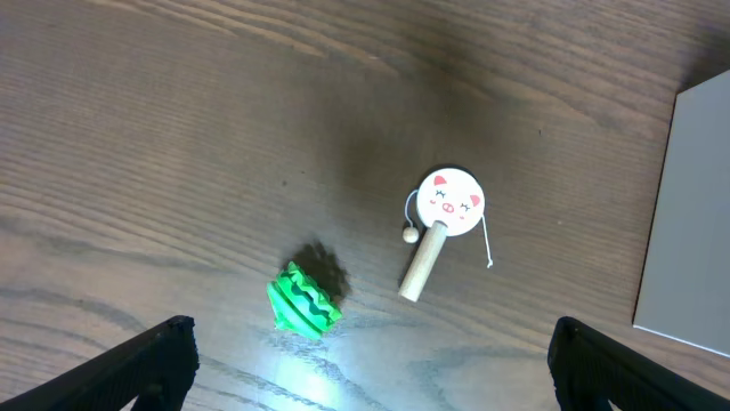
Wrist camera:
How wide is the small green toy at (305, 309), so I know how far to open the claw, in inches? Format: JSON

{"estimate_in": 1.8}

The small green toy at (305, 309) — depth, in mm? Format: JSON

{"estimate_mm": 229}

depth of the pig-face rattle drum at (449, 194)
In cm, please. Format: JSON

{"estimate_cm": 27.5}

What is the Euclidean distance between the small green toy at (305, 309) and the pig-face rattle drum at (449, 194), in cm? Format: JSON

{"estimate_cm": 13.1}

